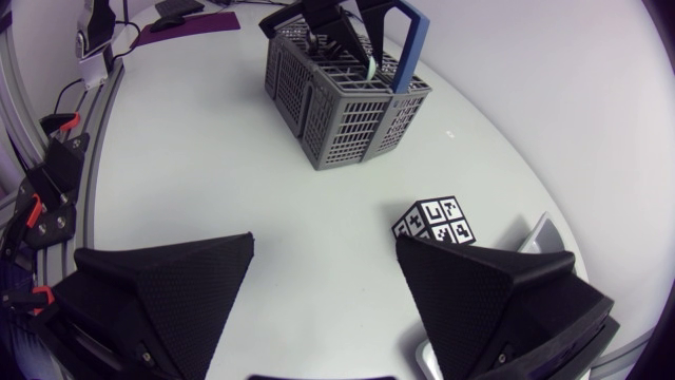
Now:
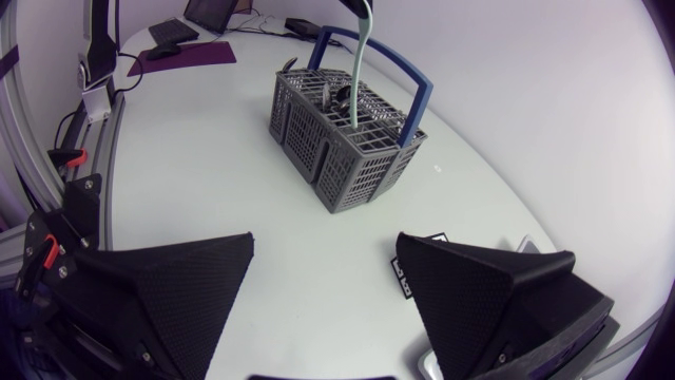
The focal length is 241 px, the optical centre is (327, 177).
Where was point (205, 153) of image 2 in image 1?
[194, 110]
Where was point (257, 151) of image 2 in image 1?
[248, 106]
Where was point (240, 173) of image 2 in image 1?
[227, 127]
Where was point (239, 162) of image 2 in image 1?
[227, 116]
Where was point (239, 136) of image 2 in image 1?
[231, 93]
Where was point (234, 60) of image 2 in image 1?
[238, 27]
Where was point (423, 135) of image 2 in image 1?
[426, 87]
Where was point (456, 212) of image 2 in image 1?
[466, 180]
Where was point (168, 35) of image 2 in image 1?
[173, 9]
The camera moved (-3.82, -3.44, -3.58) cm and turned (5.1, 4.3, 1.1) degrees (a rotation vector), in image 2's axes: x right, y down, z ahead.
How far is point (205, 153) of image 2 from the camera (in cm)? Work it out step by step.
Match in image 1: (194, 110)
Lens distortion: too large to triangulate
Estimated depth ≈ 35.5 cm
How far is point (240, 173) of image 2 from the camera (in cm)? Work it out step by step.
Match in image 1: (227, 127)
Lens distortion: too large to triangulate
Estimated depth ≈ 34.8 cm
